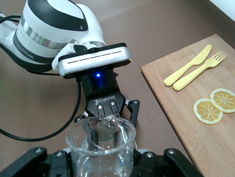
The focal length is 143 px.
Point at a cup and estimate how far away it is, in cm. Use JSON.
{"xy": [101, 147], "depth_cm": 13.9}
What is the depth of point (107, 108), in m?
0.26
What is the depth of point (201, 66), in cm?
35.8
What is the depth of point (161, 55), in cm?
43.1
